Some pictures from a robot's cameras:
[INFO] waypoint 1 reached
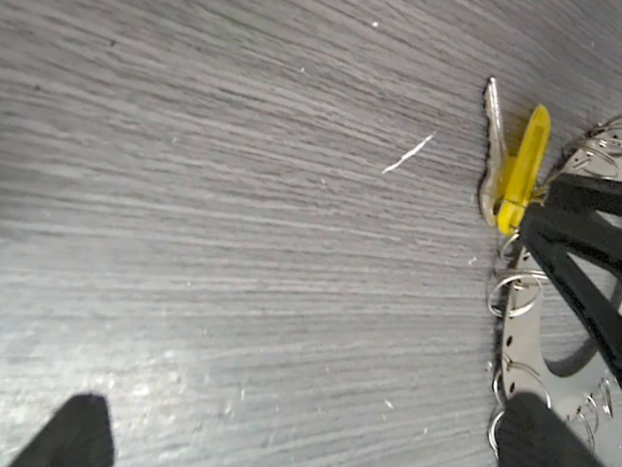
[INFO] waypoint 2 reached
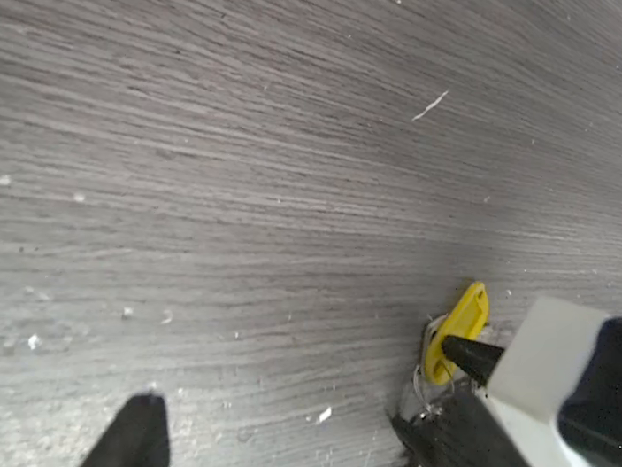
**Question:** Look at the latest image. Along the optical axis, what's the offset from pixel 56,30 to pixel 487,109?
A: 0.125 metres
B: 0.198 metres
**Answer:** A

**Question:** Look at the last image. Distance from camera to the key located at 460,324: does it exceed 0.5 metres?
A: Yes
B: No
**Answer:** B

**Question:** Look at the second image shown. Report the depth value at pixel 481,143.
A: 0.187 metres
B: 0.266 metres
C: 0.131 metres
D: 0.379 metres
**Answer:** B

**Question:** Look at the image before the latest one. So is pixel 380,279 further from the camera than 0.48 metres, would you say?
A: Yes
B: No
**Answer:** B

